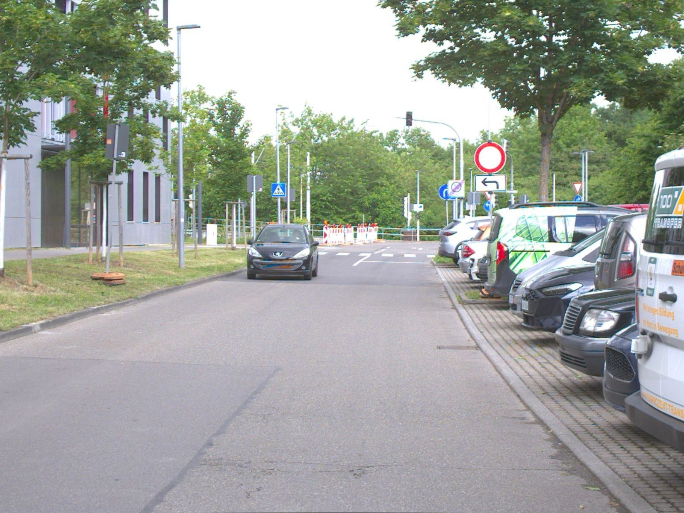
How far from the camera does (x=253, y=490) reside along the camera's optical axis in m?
8.50

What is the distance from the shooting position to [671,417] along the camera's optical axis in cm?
814

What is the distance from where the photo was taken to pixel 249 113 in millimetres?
57865

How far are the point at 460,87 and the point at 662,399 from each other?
20250 mm

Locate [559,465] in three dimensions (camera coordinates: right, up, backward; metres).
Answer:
(1.44, -1.38, -9.73)

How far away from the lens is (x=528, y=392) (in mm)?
13719

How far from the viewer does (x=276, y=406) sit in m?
12.4

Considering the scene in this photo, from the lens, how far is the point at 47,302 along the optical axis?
21.3 meters

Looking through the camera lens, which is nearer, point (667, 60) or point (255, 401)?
point (255, 401)

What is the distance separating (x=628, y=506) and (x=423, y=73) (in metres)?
20.8

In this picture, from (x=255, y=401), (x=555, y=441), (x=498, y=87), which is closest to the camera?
(x=555, y=441)

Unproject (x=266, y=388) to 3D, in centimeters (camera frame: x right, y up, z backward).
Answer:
(-70, -122, -1361)

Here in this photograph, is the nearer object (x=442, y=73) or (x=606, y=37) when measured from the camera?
(x=606, y=37)

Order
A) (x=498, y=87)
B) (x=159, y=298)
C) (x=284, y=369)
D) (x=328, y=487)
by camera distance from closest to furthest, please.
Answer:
(x=328, y=487) < (x=284, y=369) < (x=159, y=298) < (x=498, y=87)

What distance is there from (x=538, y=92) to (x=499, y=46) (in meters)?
2.61

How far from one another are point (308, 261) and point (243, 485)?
28.7 m

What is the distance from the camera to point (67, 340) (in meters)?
17.9

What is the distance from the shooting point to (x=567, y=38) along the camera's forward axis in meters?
28.5

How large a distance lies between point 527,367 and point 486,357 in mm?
1649

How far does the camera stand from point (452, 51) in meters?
28.3

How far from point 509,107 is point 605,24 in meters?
2.49

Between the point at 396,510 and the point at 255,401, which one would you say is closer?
the point at 396,510

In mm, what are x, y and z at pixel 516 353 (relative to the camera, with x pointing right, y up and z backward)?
(2109, -1160, -17743)
